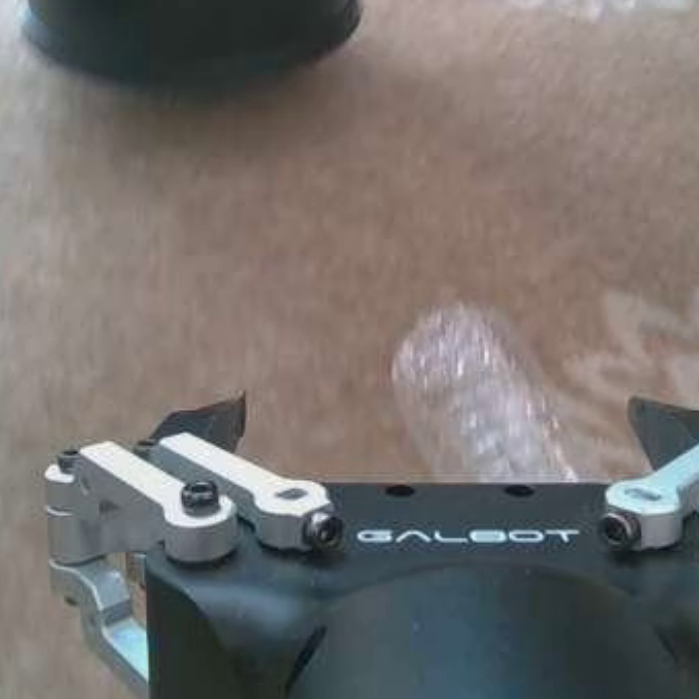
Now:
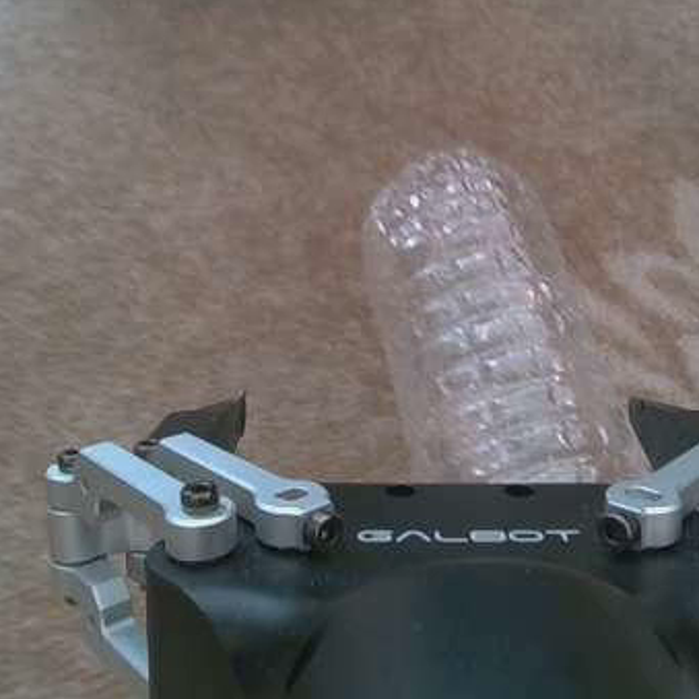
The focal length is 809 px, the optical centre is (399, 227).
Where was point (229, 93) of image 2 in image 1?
[249, 274]
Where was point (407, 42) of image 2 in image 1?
[377, 209]
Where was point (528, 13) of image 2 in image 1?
[465, 171]
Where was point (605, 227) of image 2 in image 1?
[560, 340]
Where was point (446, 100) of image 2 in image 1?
[418, 254]
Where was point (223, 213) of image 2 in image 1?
[270, 374]
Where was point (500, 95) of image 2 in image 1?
[458, 244]
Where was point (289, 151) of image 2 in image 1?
[308, 315]
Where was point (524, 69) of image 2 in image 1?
[472, 219]
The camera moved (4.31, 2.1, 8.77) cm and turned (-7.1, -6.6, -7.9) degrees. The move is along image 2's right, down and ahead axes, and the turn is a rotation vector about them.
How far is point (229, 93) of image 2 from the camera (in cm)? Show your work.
Match in image 1: (249, 274)
Lens distortion: small
Corrected for the turn = (249, 274) rotated by (7.1, 6.6, 7.9) degrees = (345, 159)
Disparity in x = 345 - 229 = 116 px
Pixels from centre = 345 - 399 = -54 px
Depth = (focal length * move right - pixels from centre * move ahead) / disparity = (809 * 4.31 - (-54) * 8.77) / 116 = (3486.79 - (-473.58)) / 116 = 3960.37 / 116 = 34.1 cm
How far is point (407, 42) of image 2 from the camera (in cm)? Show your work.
Match in image 1: (377, 209)
Lens distortion: small
Corrected for the turn = (377, 209) rotated by (7.1, 6.6, 7.9) degrees = (480, 111)
Disparity in x = 480 - 407 = 73 px
Pixels from centre = 480 - 399 = 81 px
Depth = (focal length * move right - pixels from centre * move ahead) / disparity = (809 * 4.31 - 81 * 8.77) / 73 = (3486.79 - 710.37) / 73 = 2776.42 / 73 = 38.0 cm
